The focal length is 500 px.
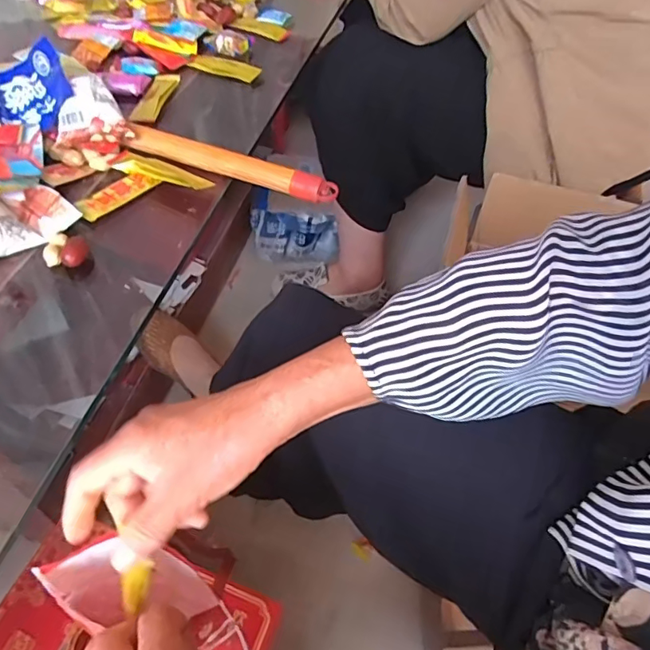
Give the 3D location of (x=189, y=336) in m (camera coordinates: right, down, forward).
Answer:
(-0.224, 0.018, 0.835)

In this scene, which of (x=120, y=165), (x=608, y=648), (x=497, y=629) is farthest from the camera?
(x=120, y=165)

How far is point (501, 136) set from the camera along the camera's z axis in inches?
28.22

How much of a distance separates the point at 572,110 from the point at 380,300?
47.5cm

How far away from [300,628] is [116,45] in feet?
2.710

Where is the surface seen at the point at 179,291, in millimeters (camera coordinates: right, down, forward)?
(-255, -59, 888)

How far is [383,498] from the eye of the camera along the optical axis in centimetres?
47.7

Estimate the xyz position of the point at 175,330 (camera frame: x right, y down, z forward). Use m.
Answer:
(-0.243, 0.009, 0.822)

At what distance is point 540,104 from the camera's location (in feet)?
2.266

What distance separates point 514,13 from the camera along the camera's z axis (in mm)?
644

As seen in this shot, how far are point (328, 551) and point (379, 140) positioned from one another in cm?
66.1

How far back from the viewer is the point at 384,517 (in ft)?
1.571

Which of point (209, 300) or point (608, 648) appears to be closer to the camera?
point (608, 648)

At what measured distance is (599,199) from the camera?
73.6cm

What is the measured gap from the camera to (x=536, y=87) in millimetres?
676

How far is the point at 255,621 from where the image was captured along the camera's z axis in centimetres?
51.5

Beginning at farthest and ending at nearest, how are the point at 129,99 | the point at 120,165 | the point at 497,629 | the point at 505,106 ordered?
the point at 505,106 > the point at 129,99 > the point at 120,165 > the point at 497,629

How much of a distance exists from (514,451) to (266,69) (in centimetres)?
97.7

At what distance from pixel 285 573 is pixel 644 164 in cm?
78.1

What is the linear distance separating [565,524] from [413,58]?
66.9 centimetres

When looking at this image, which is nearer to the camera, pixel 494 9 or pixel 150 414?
pixel 150 414

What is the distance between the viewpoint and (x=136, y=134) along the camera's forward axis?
0.525 metres

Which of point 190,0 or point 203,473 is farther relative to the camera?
point 190,0
